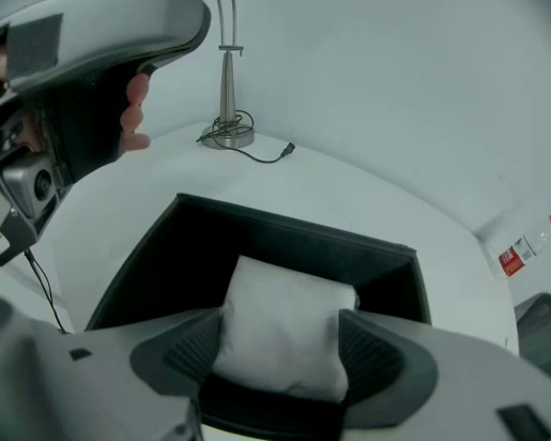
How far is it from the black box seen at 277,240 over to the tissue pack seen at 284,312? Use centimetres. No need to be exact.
5

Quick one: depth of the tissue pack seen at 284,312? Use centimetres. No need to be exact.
9

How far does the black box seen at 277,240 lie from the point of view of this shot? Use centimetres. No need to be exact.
12

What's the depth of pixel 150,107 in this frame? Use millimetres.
401

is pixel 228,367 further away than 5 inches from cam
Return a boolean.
false

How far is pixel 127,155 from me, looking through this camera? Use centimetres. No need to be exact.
37

